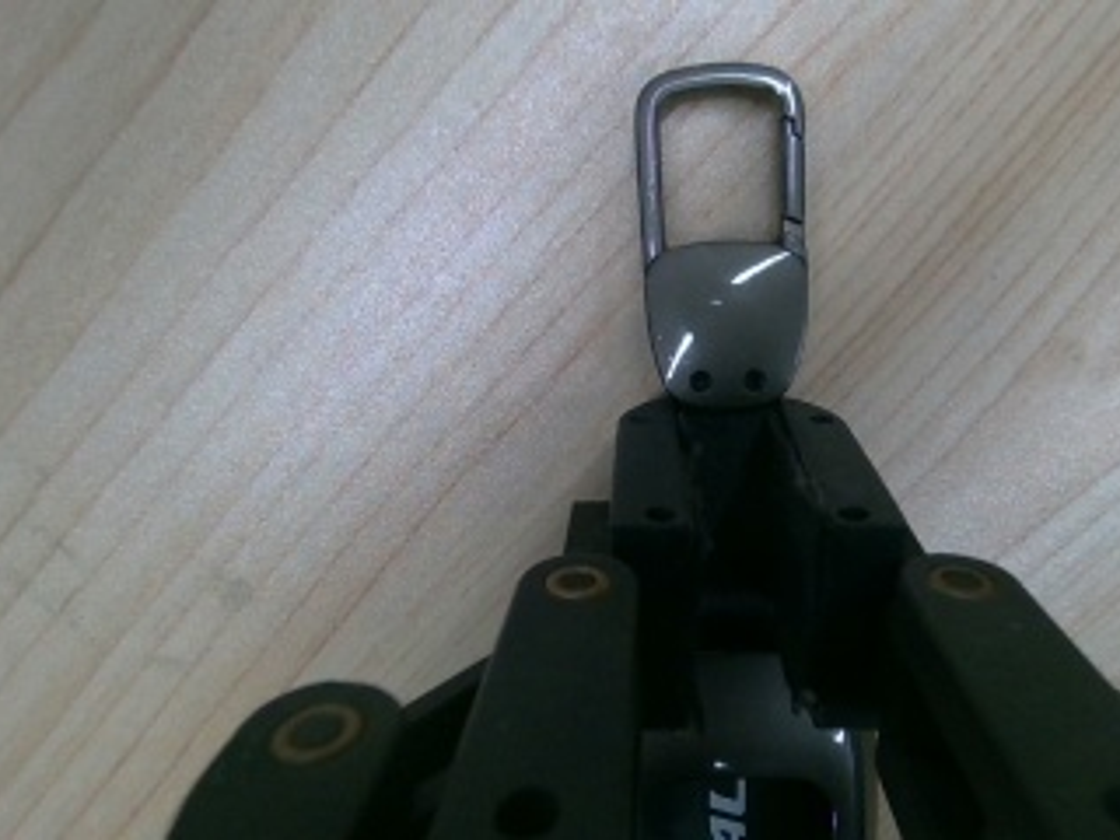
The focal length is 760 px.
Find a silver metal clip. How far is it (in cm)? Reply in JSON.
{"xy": [726, 288], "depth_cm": 8.2}
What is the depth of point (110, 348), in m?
0.103
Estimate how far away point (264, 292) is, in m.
0.102
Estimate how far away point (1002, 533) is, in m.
0.111
